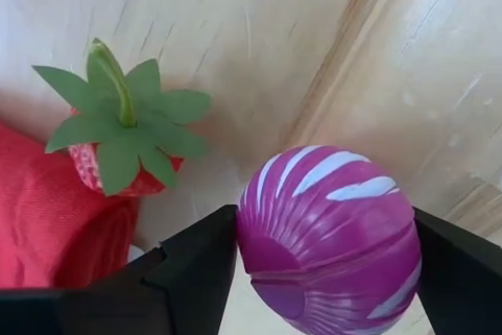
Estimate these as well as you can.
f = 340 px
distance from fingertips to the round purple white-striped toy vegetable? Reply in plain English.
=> Measured at the fingertips, my distance to the round purple white-striped toy vegetable is 0.030 meters.
